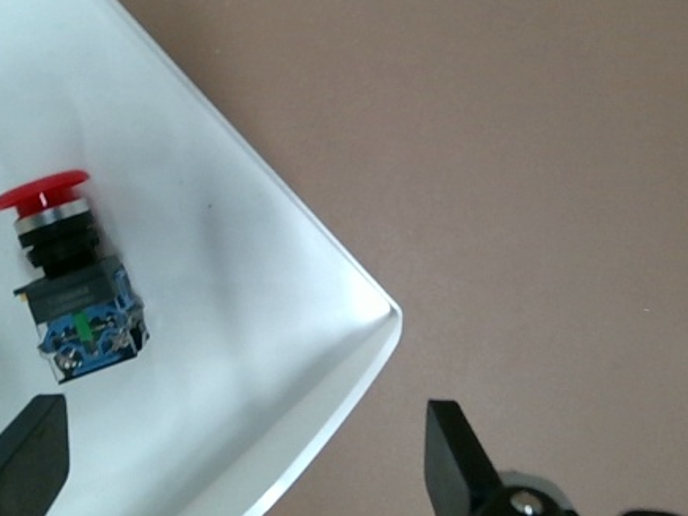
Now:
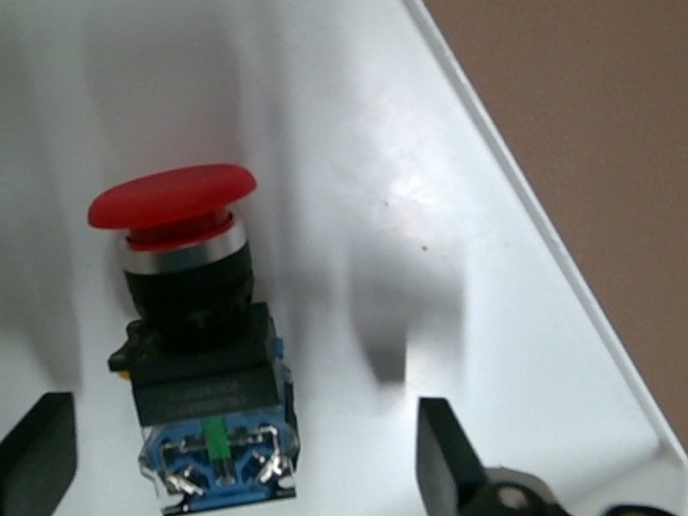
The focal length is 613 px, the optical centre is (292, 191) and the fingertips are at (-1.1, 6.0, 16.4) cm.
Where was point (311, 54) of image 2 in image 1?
[120, 102]
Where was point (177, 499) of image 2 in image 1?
[64, 373]
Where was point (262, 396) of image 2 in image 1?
[103, 294]
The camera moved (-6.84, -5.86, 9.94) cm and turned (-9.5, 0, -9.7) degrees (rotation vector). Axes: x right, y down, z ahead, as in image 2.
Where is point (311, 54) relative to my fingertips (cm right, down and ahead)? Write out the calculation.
Same point in image 1: (120, 102)
Lens distortion: small
Corrected for the turn = (120, 102) rotated by (9.5, 0, 9.7) degrees = (140, -34)
Disparity in x = 140 − 311 = -171 px
Pixels from centre = 140 − 292 = -152 px
Depth = (focal length × move right − pixels from centre × move ahead) ÷ disparity = (613 × (-6.84) − (-152) × 9.94) ÷ (-171) = (-4192.92 − (-1510.88)) ÷ (-171) = -2682.04 ÷ (-171) = 15.7 cm
Right of the camera = (x − centre x) × depth ÷ focal length = (311 − 292) × 15.7 ÷ 613 = 0.5 cm
Down from the camera = (y − centre y) × depth ÷ focal length = (54 − 191) × 15.7 ÷ 613 = -3.5 cm
From the fingertips = (right, down, depth) − fingertips = (0.5, -3.5, 15.7) − (-1.1, 6.0, 16.4) = (1.6, -9.5, -0.7) cm
Would the fingertips close on that exact spot? no
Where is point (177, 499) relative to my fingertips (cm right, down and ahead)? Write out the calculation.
Same point in image 1: (64, 373)
Lens distortion: small
Corrected for the turn = (64, 373) rotated by (9.5, 0, 9.7) degrees = (52, 228)
Disparity in y = 228 − 499 = -271 px
Pixels from centre = 228 − 191 = 37 px
Depth = (focal length × move down − pixels from centre × move ahead) ÷ disparity = (613 × (-5.86) − 37 × 9.94) ÷ (-271) = (-3592.18 − 367.78) ÷ (-271) = -3959.96 ÷ (-271) = 14.6 cm
Right of the camera = (x − centre x) × depth ÷ focal length = (177 − 292) × 14.6 ÷ 613 = -2.7 cm
Down from the camera = (y − centre y) × depth ÷ focal length = (499 − 191) × 14.6 ÷ 613 = 7.3 cm
From the fingertips = (right, down, depth) − fingertips = (-2.7, 7.3, 14.6) − (-1.1, 6.0, 16.4) = (-1.6, 1.3, -1.8) cm
Would the fingertips close on that exact spot? maybe
